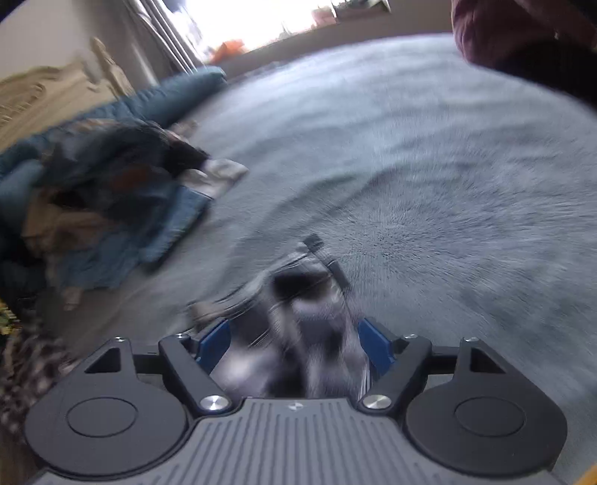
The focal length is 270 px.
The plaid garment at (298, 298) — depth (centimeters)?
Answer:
18.4 cm
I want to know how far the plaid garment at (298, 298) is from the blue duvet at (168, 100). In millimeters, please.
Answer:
1105 mm
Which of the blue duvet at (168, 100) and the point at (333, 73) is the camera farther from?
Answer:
the blue duvet at (168, 100)
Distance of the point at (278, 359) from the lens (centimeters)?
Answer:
16.0 cm
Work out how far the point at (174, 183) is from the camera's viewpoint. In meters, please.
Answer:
0.450 m
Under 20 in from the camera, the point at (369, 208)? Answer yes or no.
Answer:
yes
